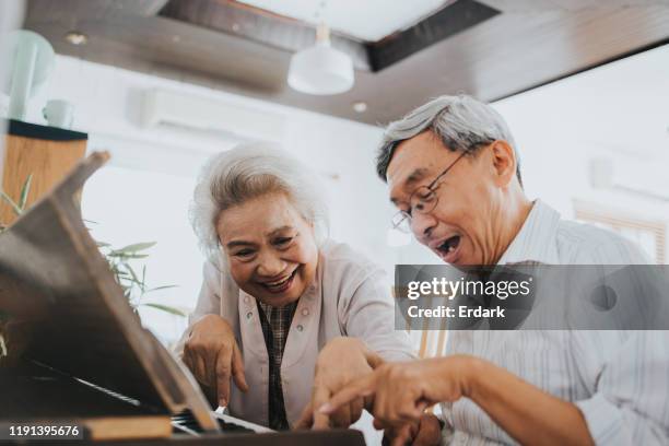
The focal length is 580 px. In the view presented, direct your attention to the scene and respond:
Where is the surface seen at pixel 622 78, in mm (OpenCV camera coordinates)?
(2087, -1049, 4172)

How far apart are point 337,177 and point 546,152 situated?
6.32ft

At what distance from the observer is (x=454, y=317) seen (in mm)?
1166

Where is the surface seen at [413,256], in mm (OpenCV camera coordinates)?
(782, 329, 5684)

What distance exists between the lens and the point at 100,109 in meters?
4.53

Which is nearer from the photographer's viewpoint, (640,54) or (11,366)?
(11,366)

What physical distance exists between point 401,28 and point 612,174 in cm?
260

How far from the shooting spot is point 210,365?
50.2 inches

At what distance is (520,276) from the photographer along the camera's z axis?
102cm

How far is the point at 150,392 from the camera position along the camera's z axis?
595 mm

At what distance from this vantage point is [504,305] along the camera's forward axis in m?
1.04

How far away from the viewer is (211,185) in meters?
1.34

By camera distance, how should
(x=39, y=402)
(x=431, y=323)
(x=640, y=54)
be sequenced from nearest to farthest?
1. (x=39, y=402)
2. (x=431, y=323)
3. (x=640, y=54)

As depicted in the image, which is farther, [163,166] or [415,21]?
[163,166]

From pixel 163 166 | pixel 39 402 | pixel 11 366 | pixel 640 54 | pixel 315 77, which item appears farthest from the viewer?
pixel 163 166

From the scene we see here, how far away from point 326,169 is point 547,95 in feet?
6.84

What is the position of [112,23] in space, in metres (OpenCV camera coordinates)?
(-1.47, -1.32, 3.80)

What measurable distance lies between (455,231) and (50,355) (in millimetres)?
732

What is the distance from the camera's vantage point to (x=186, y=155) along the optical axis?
4926 millimetres

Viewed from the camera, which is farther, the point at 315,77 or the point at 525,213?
the point at 315,77

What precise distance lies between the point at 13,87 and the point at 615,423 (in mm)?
1760

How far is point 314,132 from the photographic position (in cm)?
550

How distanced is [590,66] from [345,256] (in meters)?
3.47
